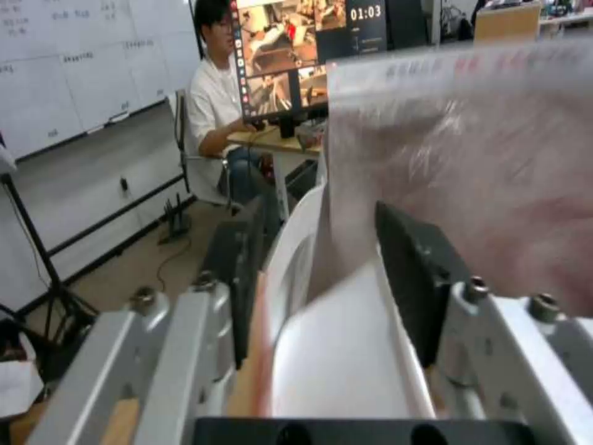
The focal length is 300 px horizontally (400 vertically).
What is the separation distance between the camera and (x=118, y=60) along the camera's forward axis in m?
2.340

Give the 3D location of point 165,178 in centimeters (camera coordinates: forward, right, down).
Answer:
(292.2, -127.3, -33.9)

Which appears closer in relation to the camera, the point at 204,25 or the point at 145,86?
the point at 204,25

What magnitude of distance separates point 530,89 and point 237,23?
112.5cm

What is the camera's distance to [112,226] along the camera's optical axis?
256.1 cm

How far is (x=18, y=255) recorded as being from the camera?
2.190 metres

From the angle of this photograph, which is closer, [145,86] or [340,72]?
[340,72]

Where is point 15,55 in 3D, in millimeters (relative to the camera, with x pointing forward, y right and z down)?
(1874, -1770, -798)

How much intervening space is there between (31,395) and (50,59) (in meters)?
1.633

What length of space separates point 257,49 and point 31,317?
2324 mm

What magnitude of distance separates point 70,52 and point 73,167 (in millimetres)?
638

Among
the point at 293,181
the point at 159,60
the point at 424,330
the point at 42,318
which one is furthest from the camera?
the point at 159,60

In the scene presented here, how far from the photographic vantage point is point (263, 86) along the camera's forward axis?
1205 mm

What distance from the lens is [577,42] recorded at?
8.99 inches

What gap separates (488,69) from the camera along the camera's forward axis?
27.7 cm

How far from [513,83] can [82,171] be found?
283.0cm

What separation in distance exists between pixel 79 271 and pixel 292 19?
2297 mm

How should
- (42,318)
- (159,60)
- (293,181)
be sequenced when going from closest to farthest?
(293,181) < (42,318) < (159,60)

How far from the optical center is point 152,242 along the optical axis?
2683 mm

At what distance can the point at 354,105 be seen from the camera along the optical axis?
294mm

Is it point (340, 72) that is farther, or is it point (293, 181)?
point (293, 181)

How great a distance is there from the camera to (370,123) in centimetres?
29.9

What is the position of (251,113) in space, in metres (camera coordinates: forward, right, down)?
(1.213, -0.177, -0.337)
